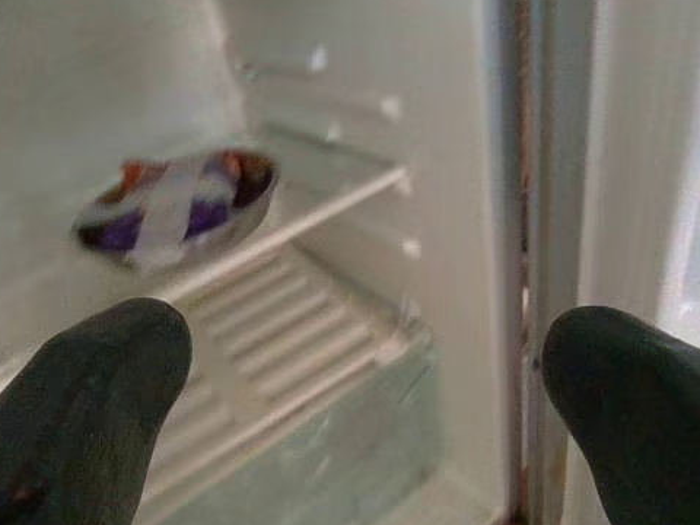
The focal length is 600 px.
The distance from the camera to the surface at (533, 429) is 52.2 centimetres.
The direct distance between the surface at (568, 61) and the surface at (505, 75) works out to 4.6 centimetres.
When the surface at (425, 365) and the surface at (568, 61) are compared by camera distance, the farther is the surface at (425, 365).
